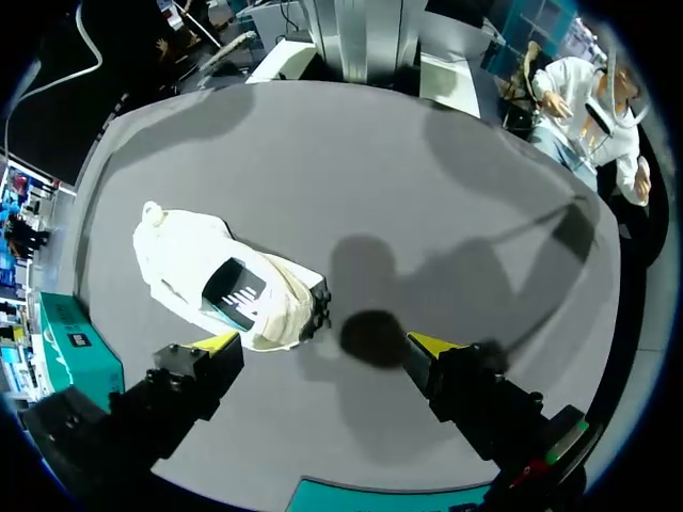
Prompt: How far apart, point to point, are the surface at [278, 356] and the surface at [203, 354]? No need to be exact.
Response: 19 centimetres

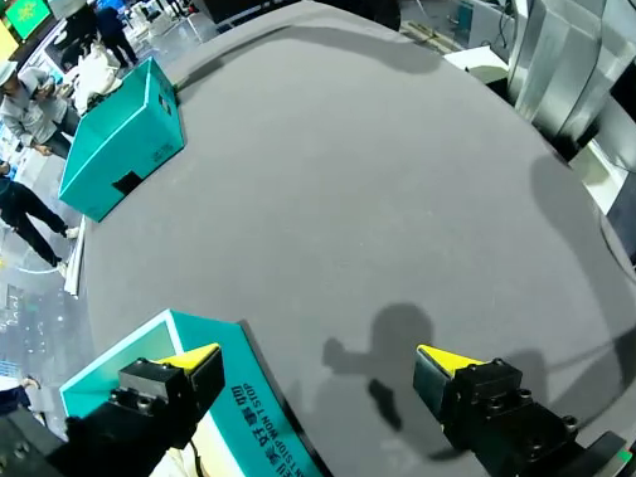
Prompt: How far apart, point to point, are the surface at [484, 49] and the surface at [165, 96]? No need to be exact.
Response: 122 centimetres

